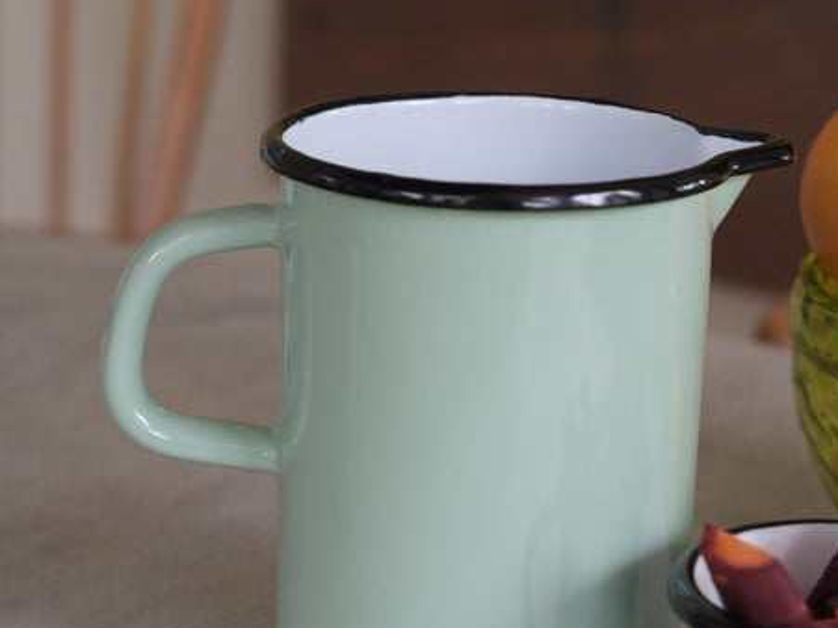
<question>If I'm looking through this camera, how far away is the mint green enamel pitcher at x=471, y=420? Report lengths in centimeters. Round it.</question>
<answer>66cm</answer>
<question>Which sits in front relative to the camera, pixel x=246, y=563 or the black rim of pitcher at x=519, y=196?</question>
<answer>the black rim of pitcher at x=519, y=196</answer>
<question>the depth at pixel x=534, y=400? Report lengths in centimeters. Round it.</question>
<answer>66cm</answer>
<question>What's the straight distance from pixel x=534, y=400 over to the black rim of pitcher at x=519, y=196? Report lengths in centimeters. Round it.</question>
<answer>6cm</answer>
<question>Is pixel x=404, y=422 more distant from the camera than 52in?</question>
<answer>no</answer>
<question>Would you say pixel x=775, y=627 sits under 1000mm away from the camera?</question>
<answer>yes</answer>
